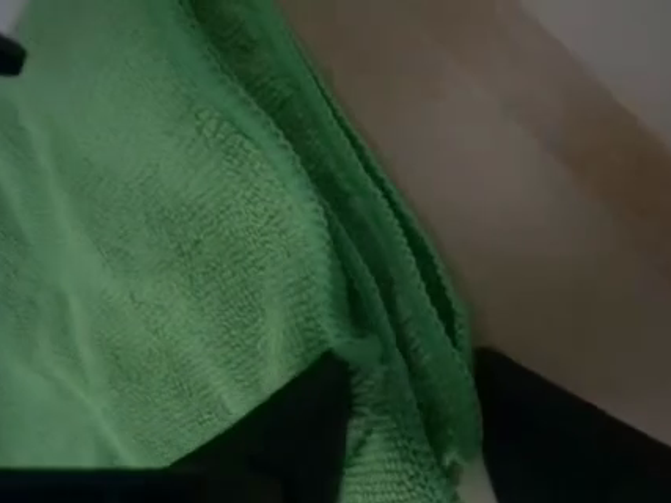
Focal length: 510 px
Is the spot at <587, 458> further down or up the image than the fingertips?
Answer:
down
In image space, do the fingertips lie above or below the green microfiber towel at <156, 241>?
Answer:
below
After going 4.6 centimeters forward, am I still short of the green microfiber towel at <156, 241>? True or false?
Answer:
false
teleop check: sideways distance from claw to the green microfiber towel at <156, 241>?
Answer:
62 millimeters left
